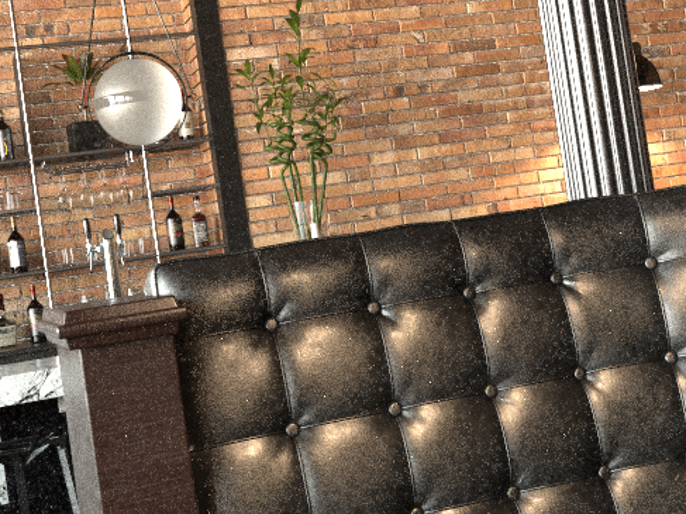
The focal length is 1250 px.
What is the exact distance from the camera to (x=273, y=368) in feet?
6.75

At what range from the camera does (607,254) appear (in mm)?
2250

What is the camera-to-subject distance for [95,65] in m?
6.57

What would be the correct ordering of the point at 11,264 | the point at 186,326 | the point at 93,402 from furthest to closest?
the point at 11,264, the point at 186,326, the point at 93,402

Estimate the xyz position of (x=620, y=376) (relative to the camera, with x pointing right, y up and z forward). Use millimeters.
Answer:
(491, -211, 2207)

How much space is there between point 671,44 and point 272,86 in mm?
2517

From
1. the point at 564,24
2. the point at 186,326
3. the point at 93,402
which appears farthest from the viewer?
the point at 564,24

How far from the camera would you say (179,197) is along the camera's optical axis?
6930mm

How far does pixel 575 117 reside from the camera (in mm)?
2804

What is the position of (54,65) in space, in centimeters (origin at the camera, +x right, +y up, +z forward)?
(-152, 101, 661)

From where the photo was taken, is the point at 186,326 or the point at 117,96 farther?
the point at 117,96

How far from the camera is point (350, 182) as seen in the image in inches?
269

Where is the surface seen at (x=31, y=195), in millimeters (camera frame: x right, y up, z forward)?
(-1653, 333, 6705)

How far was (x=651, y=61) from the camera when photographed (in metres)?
7.40

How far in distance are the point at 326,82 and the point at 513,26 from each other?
1.19 m

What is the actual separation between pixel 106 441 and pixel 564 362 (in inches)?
31.9

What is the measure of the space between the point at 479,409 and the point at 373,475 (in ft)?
0.73

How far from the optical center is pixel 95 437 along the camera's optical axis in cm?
187

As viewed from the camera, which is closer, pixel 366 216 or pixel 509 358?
pixel 509 358

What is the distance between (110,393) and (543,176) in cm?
551

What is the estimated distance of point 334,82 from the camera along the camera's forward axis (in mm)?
6440

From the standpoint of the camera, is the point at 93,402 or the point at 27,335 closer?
the point at 93,402

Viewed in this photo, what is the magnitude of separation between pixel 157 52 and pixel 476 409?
5.14 m
